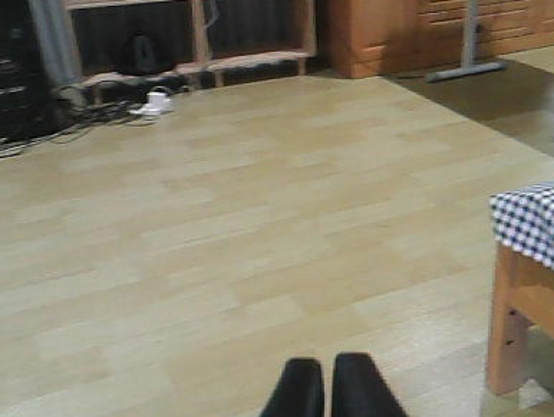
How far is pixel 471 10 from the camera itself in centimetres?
343.5

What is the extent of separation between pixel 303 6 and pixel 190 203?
1.66 m

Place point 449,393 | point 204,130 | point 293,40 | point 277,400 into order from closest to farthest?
point 277,400, point 449,393, point 204,130, point 293,40

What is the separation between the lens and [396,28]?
3.57 m

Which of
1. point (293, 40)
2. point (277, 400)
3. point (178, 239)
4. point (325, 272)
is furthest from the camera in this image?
point (293, 40)

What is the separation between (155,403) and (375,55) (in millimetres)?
2524

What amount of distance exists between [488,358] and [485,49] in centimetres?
275.0

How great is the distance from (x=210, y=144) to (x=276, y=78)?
0.95 m

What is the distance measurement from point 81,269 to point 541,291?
1287 millimetres

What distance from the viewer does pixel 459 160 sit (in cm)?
256.7

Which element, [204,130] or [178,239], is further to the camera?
[204,130]

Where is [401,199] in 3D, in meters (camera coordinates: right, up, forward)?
(0.406, 0.030, 2.297)

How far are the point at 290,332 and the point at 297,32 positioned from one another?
2.45 metres

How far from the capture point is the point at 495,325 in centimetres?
136.4

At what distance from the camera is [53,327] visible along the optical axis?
1.77 m

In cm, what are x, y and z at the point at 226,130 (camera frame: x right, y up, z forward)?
(-21.2, 32.8, 300.9)

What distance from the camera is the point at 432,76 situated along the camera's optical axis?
138.00 inches

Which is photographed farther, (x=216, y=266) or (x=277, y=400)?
(x=216, y=266)

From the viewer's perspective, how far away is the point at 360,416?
0.304ft

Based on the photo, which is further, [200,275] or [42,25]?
[42,25]

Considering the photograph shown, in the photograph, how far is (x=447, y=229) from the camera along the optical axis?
208.6 centimetres

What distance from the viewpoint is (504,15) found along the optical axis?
3763 mm

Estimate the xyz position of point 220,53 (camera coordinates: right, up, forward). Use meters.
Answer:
(-0.288, 0.792, 3.701)
